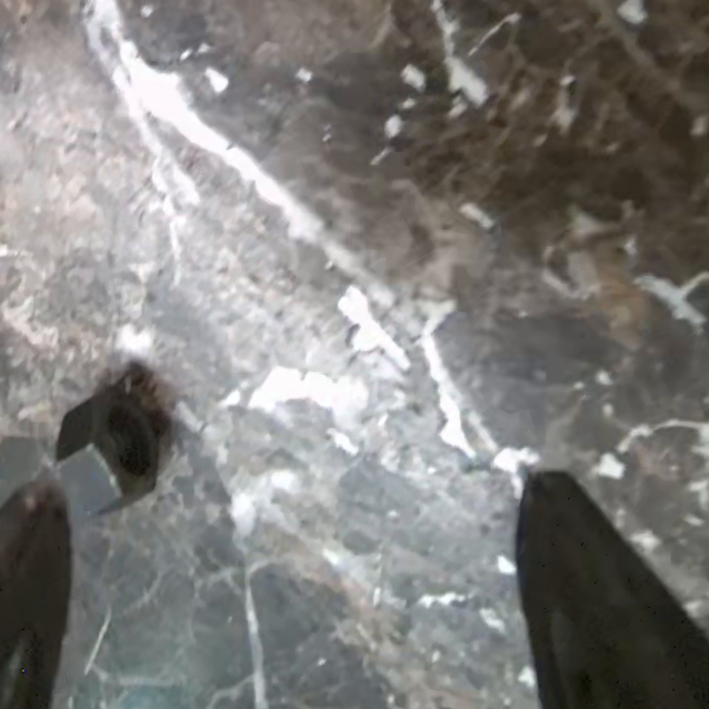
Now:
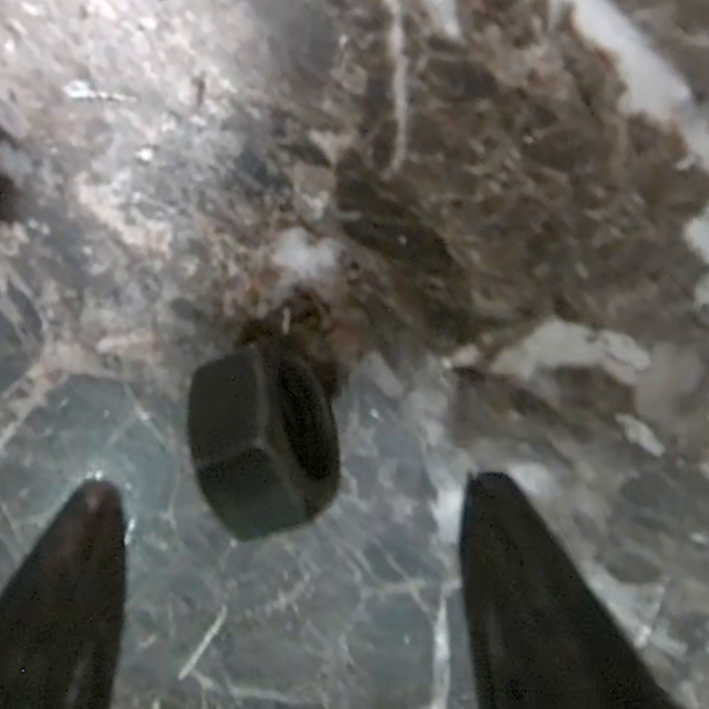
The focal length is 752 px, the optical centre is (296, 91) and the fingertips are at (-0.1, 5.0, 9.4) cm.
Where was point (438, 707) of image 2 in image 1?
[258, 675]
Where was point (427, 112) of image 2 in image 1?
[189, 248]
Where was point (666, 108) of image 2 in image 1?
[312, 233]
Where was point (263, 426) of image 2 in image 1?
[95, 432]
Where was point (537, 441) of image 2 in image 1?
[284, 453]
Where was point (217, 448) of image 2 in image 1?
[69, 451]
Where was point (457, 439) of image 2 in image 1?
[237, 457]
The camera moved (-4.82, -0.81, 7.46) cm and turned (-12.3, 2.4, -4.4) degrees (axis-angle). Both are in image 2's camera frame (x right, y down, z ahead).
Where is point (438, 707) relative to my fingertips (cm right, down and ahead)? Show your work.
Same point in image 1: (258, 675)
Lens distortion: small
Without the rotation = (258, 675) rotated by (12.3, -2.4, 4.4) degrees = (199, 447)
Disparity in y = 447 - 707 = -260 px
Pixels from centre = 447 - 91 = 356 px
Depth = (focal length * move down - pixels from centre * move ahead) / disparity = (752 * (-0.81) - 356 * 7.46) / (-260) = (-609.12 - 2655.76) / (-260) = -3264.88 / (-260) = 12.6 cm
Right of the camera ~ 2.4 cm
Down from the camera ~ 9.7 cm
From the fingertips = (right, down, depth) - fingertips = (2.4, 9.7, 12.6) - (-0.1, 5.0, 9.4) = (2.5, 4.7, 3.2) cm
Between the fingers? no
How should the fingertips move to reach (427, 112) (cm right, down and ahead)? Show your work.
Same point in image 1: (189, 248)
Lens distortion: small
Without the rotation = (189, 248) rotated by (12.3, -2.4, 4.4) degrees = (154, 75)
Disparity in x = 154 - 427 = -273 px
Pixels from centre = 154 - 296 = -142 px
Depth = (focal length * move right - pixels from centre * move ahead) / disparity = (752 * (-4.82) - (-142) * 7.46) / (-273) = (-3624.64 - (-1059.32)) / (-273) = -2565.32 / (-273) = 9.4 cm
Right of the camera = (x - centre x) * depth / focal length = (427 - 296) * 9.4 / 752 = 1.6 cm
Down from the camera = (y - centre y) * depth / focal length = (112 - 91) * 9.4 / 752 = 0.3 cm
From the fingertips = (right, down, depth) - fingertips = (1.6, 0.3, 9.4) - (-0.1, 5.0, 9.4) = (1.7, -4.7, 0.0) cm
Between the fingers? no
